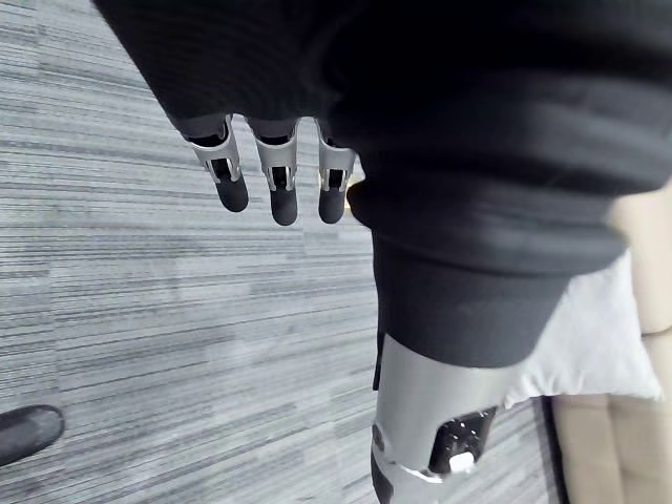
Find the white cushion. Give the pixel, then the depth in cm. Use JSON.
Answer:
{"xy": [599, 345], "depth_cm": 93.8}

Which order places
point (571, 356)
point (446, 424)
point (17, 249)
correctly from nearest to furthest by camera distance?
point (446, 424) → point (17, 249) → point (571, 356)

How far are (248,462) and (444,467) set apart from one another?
650mm

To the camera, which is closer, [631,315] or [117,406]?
[117,406]

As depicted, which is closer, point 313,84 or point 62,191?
point 313,84

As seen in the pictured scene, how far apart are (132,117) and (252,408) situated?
0.580m

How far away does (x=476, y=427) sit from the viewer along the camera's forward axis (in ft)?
0.231

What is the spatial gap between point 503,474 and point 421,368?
4.064 ft

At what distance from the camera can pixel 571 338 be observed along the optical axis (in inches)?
38.09

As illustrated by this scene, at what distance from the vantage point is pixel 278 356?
65.5 centimetres

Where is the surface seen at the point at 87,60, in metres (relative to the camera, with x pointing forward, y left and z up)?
(0.546, 0.444, 0.348)

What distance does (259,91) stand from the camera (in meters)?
0.076

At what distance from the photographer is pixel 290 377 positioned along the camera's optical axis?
66.3 centimetres

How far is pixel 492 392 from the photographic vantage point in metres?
0.066

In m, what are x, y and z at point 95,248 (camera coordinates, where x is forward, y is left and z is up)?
(0.515, 0.403, 0.022)

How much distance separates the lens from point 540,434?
117.3 centimetres

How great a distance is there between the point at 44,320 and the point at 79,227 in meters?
0.149

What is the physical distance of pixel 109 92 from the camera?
1.823 feet
